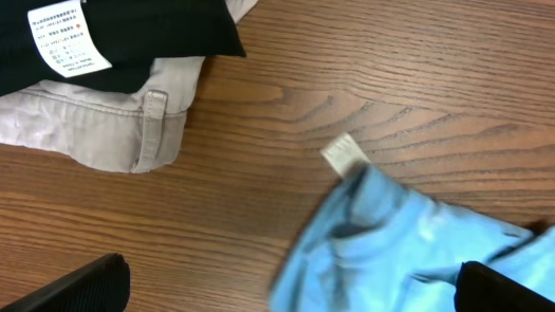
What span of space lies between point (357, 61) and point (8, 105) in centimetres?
23.4

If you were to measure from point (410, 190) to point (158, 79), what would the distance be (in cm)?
19.9

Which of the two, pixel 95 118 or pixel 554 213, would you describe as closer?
pixel 95 118

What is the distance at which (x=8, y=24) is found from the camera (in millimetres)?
160

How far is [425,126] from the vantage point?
0.864 ft

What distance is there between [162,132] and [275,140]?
0.09 meters

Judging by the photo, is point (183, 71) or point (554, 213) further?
point (554, 213)

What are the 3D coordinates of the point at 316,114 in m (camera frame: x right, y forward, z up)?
(0.031, 0.269, 0.033)

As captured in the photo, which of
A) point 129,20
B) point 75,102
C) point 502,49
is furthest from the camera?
point 502,49

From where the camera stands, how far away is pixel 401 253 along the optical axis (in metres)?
0.26

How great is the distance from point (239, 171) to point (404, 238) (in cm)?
14.0

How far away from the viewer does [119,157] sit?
0.21 m

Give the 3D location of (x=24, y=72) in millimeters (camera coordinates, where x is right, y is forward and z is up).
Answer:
(-120, 168, 40)

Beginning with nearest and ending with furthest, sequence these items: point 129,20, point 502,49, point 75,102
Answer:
point 129,20 < point 75,102 < point 502,49

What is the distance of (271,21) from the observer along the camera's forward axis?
0.26 metres

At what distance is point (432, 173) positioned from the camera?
26.8 centimetres

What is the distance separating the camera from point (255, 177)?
0.920ft

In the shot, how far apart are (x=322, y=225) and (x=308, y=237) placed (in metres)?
0.02

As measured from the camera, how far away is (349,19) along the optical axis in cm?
25.8

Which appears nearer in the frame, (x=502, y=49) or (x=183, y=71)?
(x=183, y=71)

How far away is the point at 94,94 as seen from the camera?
0.660 ft

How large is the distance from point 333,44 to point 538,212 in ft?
0.70

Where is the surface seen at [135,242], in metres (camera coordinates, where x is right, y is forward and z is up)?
(-0.119, 0.297, -0.073)
